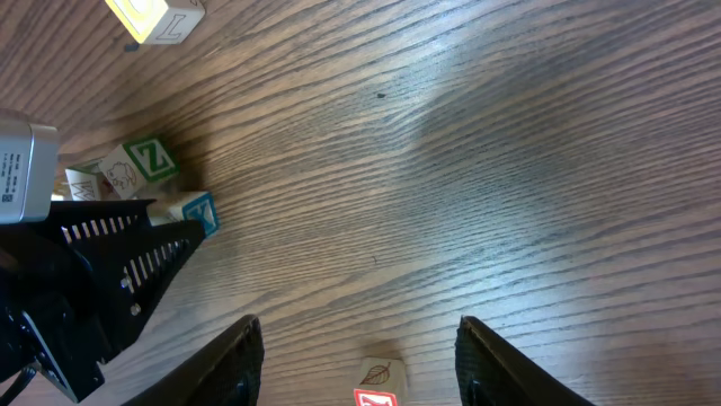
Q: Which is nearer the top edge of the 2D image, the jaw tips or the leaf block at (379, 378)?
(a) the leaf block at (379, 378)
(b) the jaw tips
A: b
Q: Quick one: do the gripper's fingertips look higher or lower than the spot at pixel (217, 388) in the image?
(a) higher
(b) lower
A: a
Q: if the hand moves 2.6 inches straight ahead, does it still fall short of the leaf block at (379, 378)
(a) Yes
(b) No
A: a
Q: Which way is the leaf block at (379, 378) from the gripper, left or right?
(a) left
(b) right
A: b
